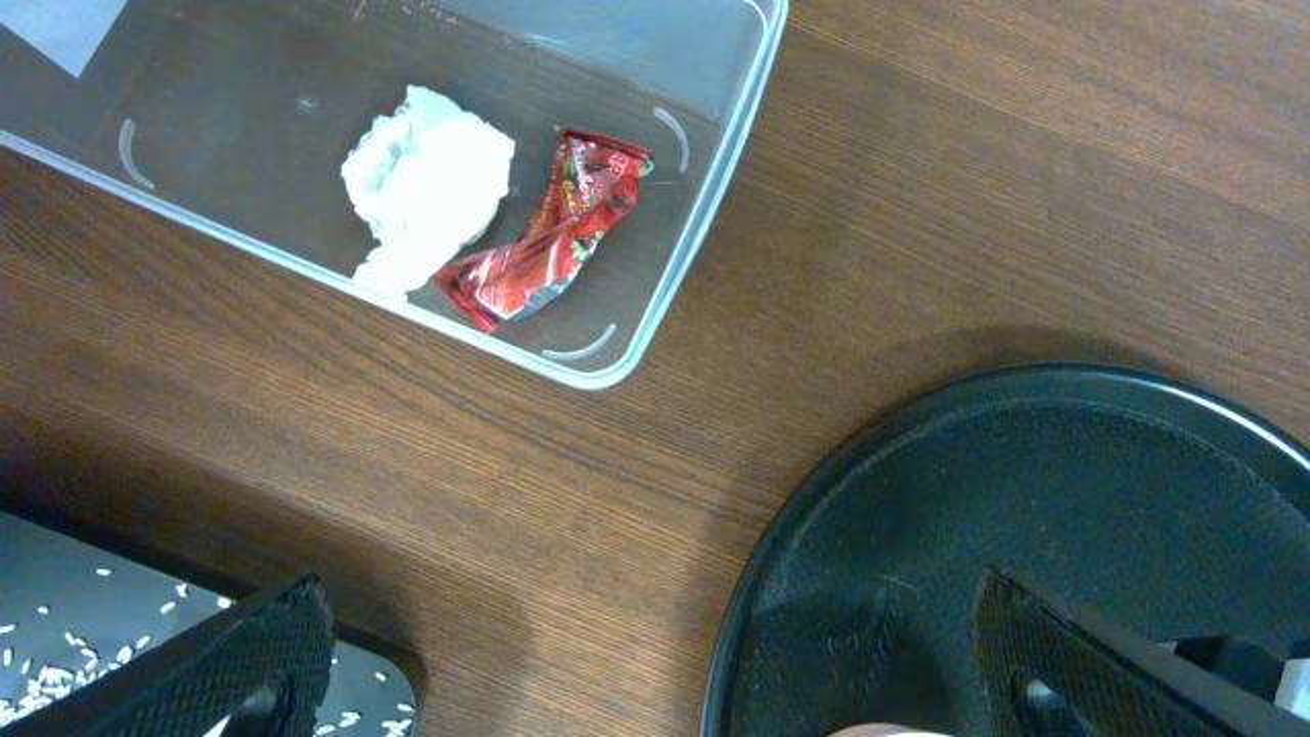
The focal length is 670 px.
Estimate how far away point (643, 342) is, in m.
0.33
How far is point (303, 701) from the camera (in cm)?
8.8
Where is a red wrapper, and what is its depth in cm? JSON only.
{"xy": [502, 283], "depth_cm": 29.8}
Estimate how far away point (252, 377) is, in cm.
31.8
